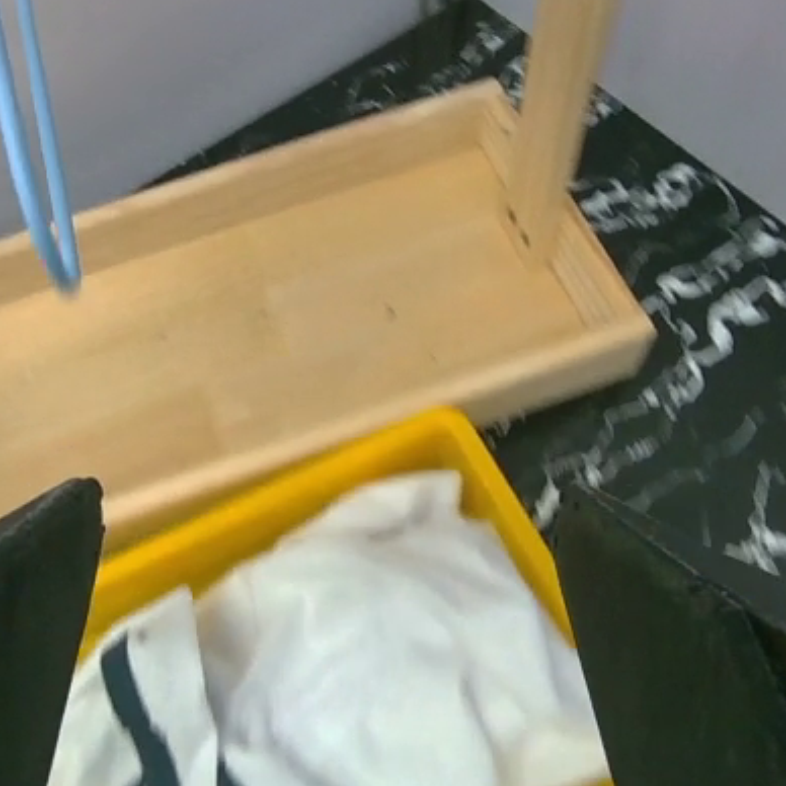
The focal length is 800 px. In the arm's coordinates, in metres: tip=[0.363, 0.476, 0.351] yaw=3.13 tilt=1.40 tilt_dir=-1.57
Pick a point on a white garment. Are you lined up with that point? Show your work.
White garment: at (373, 683)
Where the gripper would land if it went straight down: (377, 717)
Offset right in the image ≈ -0.001 m
Offset up in the image ≈ 0.016 m
Image right, in the arm's axes = (cos(yaw), sin(yaw)) = (cos(3.13), sin(3.13)) = (-1.000, 0.012)
Image up, in the arm's axes = (-sin(yaw), cos(yaw)) = (-0.012, -1.000)
Move = offset right · image right + offset up · image up = -0.001 · (-1.000, 0.012) + 0.016 · (-0.012, -1.000) = (0.001, -0.016) m
New position = tip + move = (0.363, 0.476) + (0.001, -0.016) = (0.364, 0.460) m
Distance to move = √(0.001² + (-0.016)²) = 0.016 m
Lined up (within 0.02 m)? 0.016 < 0.02, so yes
